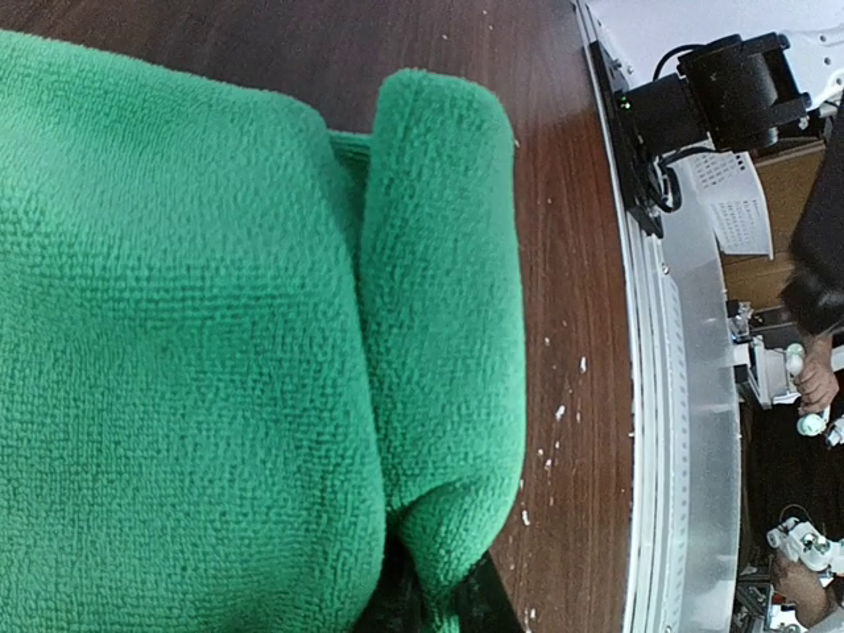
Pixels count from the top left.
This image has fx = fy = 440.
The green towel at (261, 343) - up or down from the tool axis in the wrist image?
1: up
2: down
1
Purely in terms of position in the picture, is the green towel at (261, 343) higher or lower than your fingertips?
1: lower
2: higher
2
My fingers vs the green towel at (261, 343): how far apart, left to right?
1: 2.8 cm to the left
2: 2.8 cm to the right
1
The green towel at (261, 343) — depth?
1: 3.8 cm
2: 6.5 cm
2
